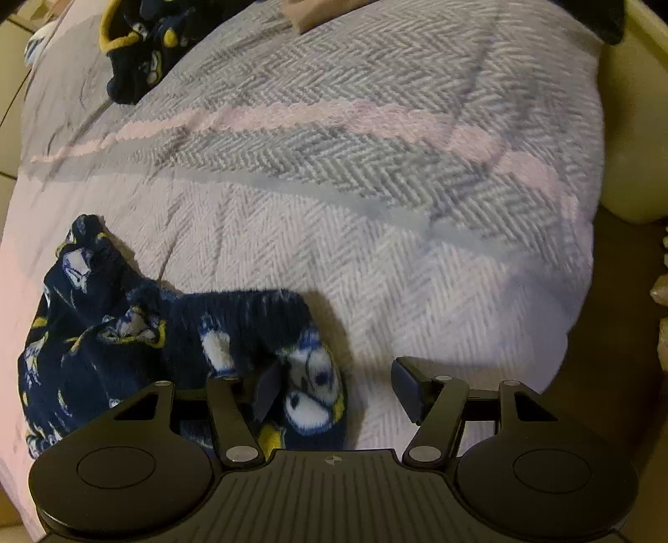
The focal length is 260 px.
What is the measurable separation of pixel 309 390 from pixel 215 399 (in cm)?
6.7

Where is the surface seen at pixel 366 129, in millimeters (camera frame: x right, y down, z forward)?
(26, -93, 148)

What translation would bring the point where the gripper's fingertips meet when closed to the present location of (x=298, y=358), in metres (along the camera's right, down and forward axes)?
(-0.015, 0.007, 0.012)

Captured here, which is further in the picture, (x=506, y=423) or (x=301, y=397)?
(x=301, y=397)

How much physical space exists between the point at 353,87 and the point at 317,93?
1.13 inches

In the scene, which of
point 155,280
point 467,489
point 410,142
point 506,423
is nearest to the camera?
point 467,489

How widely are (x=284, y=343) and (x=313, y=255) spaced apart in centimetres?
5.3

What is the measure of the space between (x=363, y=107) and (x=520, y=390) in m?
0.180

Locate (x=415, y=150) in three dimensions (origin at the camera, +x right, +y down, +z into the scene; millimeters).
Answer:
(52, -74, 134)

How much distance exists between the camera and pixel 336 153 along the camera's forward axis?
0.155 metres

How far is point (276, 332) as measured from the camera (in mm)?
146

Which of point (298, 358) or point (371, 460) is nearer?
point (371, 460)

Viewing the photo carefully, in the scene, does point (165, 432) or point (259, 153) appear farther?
point (259, 153)

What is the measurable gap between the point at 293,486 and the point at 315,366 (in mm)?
92

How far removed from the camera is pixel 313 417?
0.136 metres

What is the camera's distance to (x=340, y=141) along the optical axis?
154mm

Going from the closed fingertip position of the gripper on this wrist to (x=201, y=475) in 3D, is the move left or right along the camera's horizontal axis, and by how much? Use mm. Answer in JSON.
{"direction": "left", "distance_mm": 30}

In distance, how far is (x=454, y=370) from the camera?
0.123 meters

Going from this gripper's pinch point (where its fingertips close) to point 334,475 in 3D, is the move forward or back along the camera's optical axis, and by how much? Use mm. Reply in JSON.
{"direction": "back", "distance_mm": 79}

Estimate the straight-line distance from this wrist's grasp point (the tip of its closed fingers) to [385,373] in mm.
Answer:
36

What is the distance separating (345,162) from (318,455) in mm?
149

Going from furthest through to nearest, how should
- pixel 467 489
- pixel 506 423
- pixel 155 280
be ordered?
pixel 155 280 → pixel 506 423 → pixel 467 489

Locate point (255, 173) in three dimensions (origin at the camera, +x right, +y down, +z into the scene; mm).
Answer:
(-50, -76, 177)

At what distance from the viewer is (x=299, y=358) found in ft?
0.462

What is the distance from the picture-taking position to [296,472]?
5.1 centimetres

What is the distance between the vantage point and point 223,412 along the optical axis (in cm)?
7.5

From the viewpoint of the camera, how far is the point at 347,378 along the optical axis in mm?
144
